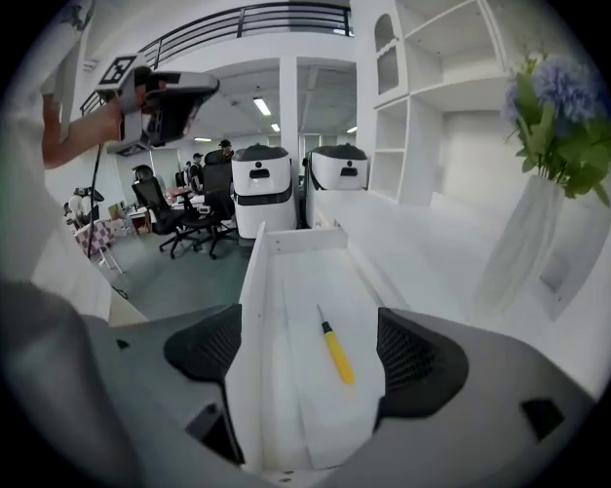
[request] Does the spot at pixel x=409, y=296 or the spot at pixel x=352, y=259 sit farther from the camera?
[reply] The spot at pixel x=352, y=259
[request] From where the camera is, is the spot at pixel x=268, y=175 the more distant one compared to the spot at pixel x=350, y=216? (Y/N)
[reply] Y
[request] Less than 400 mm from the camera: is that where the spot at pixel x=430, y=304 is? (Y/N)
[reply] Y
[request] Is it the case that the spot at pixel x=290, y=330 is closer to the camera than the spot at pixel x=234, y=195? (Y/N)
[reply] Y
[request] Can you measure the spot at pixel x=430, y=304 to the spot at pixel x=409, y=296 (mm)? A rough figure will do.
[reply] 36 mm
